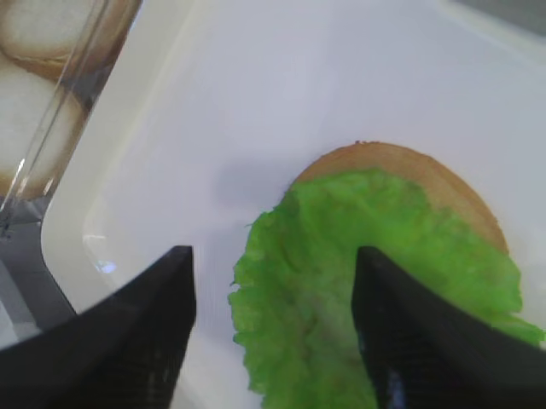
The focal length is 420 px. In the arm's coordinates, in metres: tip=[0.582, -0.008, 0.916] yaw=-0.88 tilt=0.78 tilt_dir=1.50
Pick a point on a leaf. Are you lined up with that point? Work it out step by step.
Leaf: pixel (326, 264)
Spot straight below the gripper: (349, 269)
Offset right in the picture ≈ -0.009 m
Offset up in the picture ≈ 0.001 m
Picture right, in the arm's axes = (cos(yaw), sin(yaw)) = (cos(-0.88), sin(-0.88)) = (0.637, -0.771)
Picture up, in the arm's axes = (-sin(yaw), cos(yaw)) = (0.771, 0.637)
Move = offset right * picture right + offset up * picture up = -0.009 * (0.637, -0.771) + 0.001 * (0.771, 0.637) = (-0.005, 0.008) m
Goal = tip + move = (0.582, -0.008) + (-0.005, 0.008) = (0.577, 0.000) m
Distance to move = sqrt((-0.005)^2 + 0.008^2) = 0.009 m
Lined up (within 0.02 m)? 0.009 < 0.02, so yes
